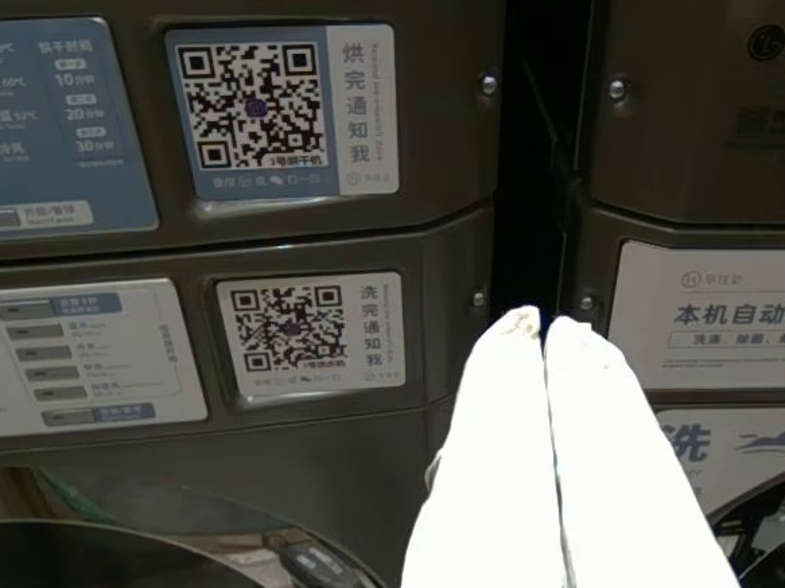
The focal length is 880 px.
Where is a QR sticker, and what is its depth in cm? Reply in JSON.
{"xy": [253, 82], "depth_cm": 40.4}
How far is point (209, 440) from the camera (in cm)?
55.9
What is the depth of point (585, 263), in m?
0.528
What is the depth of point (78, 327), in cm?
48.1
